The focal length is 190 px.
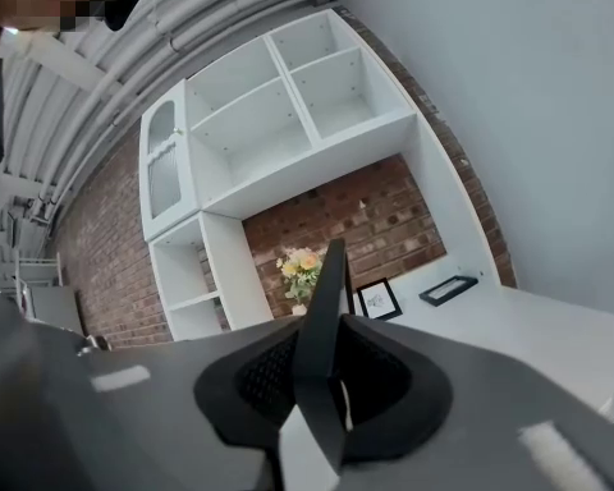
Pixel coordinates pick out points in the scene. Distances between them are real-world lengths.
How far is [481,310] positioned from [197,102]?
3.916 feet

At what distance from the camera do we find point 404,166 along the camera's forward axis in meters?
0.681

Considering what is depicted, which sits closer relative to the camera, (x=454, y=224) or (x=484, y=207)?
(x=454, y=224)

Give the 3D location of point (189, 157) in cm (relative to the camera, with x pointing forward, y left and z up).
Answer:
(55.3, 39.1, 27.5)

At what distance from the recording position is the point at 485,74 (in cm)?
30.8

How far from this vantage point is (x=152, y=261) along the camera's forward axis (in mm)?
613

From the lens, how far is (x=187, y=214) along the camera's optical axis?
548 millimetres

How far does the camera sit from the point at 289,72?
0.478 meters

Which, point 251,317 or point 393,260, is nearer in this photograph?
point 251,317

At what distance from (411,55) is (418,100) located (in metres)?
0.230

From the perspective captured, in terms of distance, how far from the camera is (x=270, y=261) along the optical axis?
0.828 m

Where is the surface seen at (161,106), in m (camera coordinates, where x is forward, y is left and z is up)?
(0.621, 0.656, 0.575)

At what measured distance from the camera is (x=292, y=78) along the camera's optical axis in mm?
477

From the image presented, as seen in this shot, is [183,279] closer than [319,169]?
No

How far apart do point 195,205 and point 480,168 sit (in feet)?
3.453

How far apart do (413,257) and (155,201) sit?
986mm

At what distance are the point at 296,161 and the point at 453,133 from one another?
73.3cm

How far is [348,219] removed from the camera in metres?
0.744

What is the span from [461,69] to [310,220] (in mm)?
821

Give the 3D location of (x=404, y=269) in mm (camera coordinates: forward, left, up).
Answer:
(694, -374, -99)

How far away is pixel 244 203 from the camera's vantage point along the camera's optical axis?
631 millimetres
